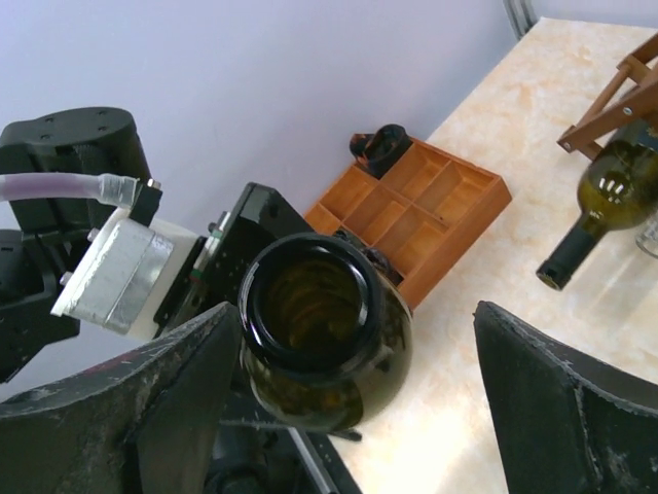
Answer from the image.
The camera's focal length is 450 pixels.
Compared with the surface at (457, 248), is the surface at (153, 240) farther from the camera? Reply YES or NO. NO
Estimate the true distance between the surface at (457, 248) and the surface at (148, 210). 17.0 in
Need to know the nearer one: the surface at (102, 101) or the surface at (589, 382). The surface at (589, 382)
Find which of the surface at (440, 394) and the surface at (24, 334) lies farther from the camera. The surface at (440, 394)
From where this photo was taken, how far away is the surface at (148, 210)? 7.9 in
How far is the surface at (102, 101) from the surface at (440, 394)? 20.7 in
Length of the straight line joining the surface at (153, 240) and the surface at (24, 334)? 5.5 in
